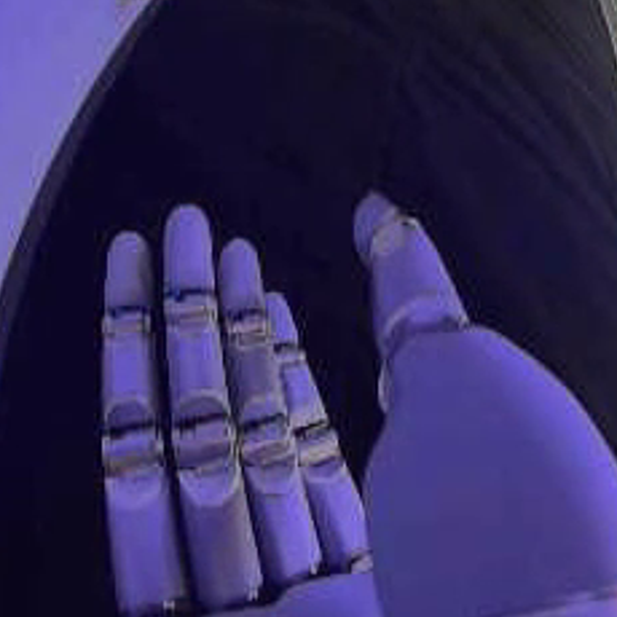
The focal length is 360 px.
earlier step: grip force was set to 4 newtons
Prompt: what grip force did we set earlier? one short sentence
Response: the grip force was set to 4 newtons.

Prompt: How far away from the viewer does the point at 414,140 sit? (in cm)
Response: 72.7

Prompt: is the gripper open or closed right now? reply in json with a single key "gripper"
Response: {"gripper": "open"}

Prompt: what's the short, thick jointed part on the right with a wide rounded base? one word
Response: thumb

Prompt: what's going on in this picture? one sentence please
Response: a jointed robot hand with its fingers stretched out is held over a dark surface with a curved edge, all in purple-tinted light.

Prompt: Quick one: depth of the point at 425,68? (in cm)
Response: 79.2

Prompt: How far is the point at 435,229 from the point at 425,68? (in cm)
Response: 36.5

